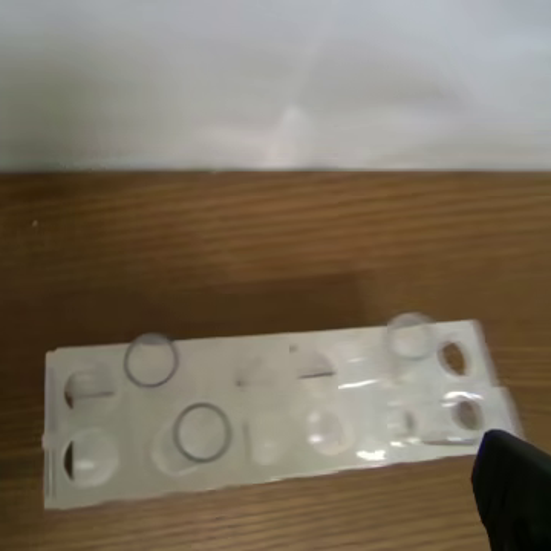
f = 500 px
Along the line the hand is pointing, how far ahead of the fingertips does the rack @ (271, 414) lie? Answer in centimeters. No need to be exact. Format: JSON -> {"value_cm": 8}
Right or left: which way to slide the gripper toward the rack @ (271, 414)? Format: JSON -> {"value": "right"}
